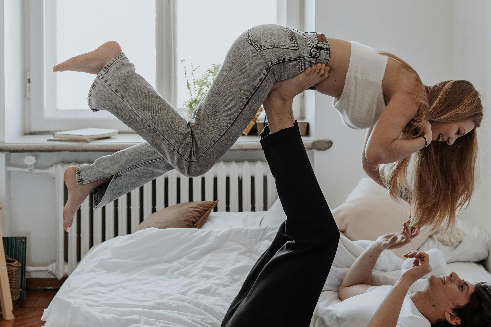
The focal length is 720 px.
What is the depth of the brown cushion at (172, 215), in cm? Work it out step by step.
Edge pixels: (137, 230), (218, 201)
Real size ≈ 40.2 cm
Size in pixels = √((218 − 137)² + (230 − 201)²) = 86 px
Distance from the camera = focal length × real size ÷ size in pixels = 720 × 40.2 ÷ 86 = 336.6 cm
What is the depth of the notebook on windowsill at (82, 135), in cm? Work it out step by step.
Edge pixels: (52, 134), (117, 134)
Real size ≈ 34.2 cm
Size in pixels = 117 − 52 = 65 px
Distance from the camera = focal length × real size ÷ size in pixels = 720 × 34.2 ÷ 65 = 378.8 cm
